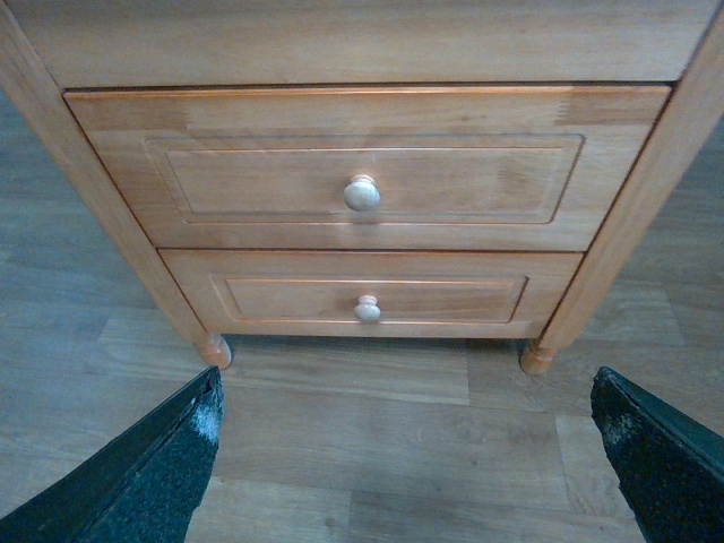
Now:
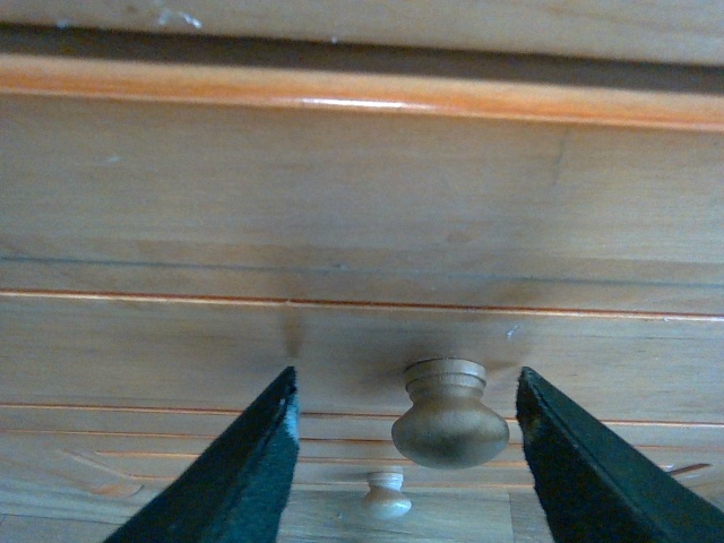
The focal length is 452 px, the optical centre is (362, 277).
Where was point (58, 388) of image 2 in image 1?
[233, 206]
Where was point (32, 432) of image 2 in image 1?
[206, 254]
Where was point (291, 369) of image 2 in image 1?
on the gripper
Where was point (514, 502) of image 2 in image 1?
[470, 377]
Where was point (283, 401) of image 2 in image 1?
on the gripper
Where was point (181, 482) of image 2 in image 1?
on the gripper
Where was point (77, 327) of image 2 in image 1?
[252, 165]
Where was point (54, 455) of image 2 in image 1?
[205, 284]
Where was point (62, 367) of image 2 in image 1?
[240, 189]
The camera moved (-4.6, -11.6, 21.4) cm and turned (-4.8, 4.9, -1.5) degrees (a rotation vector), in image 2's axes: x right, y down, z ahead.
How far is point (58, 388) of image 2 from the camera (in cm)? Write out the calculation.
Match in image 1: (233, 206)
Lens distortion: small
Without the rotation = (233, 206) rotated by (4.8, -4.9, 1.5) degrees = (190, 160)
Shift in y = 160 - 388 = -228 px
Pixels from centre = 160 - 277 = -117 px
Depth = (focal length * move down - pixels from centre * move ahead) / shift = (452 * (-11.6) - (-117) * 21.4) / (-228) = (-5243.2 - (-2503.8)) / (-228) = -2739.4 / (-228) = 12.0 cm
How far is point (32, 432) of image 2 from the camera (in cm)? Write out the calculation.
Match in image 1: (206, 254)
Lens distortion: small
Without the rotation = (206, 254) rotated by (4.8, -4.9, 1.5) degrees = (161, 210)
Shift in y = 210 - 432 = -222 px
Pixels from centre = 210 - 277 = -67 px
Depth = (focal length * move down - pixels from centre * move ahead) / shift = (452 * (-11.6) - (-67) * 21.4) / (-222) = (-5243.2 - (-1433.8)) / (-222) = -3809.4 / (-222) = 17.2 cm
